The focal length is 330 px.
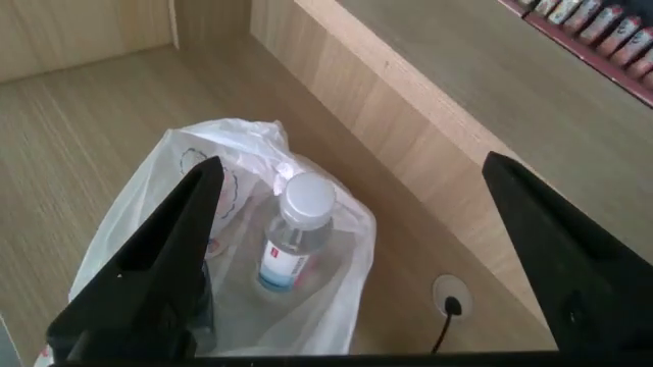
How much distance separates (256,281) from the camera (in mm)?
381

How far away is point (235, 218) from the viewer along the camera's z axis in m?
0.412

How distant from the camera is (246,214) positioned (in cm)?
41.8

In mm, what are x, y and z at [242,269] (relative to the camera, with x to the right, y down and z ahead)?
(-96, 102, 385)

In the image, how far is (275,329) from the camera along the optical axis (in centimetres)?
35.5

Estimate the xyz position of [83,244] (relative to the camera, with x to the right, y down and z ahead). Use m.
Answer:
(-0.270, 0.069, 0.368)

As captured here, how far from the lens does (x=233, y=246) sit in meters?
0.396

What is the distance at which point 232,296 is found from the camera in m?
0.366

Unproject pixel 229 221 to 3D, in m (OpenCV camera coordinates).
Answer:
(-0.118, 0.049, 0.408)

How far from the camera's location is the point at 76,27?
0.471 meters

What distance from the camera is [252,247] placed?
40.1 centimetres

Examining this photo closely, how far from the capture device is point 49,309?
1.088 ft
